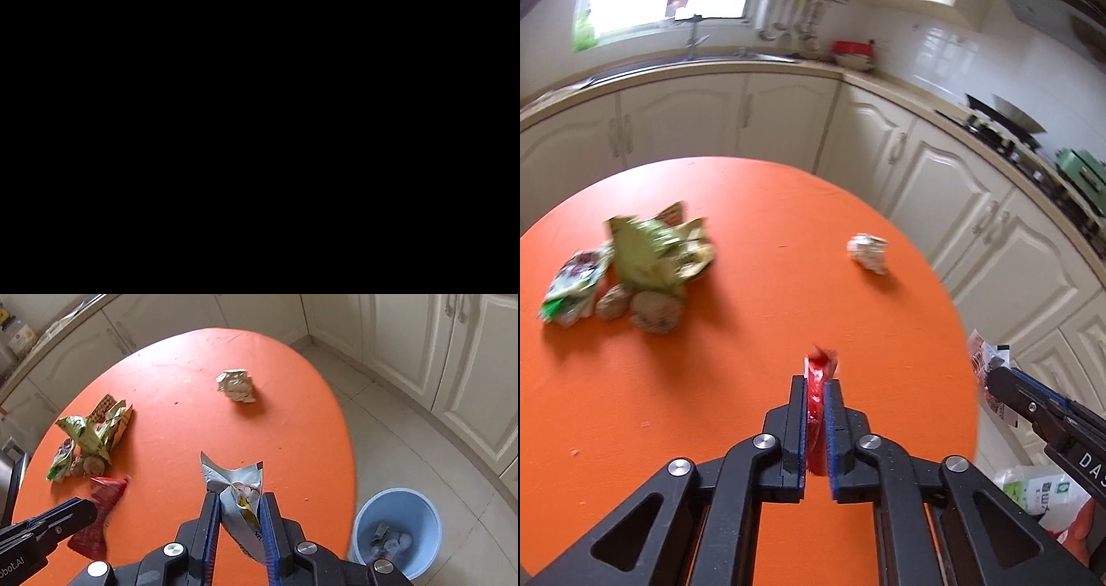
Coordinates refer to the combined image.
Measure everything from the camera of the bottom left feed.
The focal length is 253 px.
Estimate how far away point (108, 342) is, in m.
0.867
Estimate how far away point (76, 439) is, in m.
0.258
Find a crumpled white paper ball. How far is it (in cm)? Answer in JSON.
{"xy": [237, 384], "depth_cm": 25.7}
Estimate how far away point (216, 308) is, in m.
0.983
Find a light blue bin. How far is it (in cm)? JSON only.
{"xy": [397, 532], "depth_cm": 65.3}
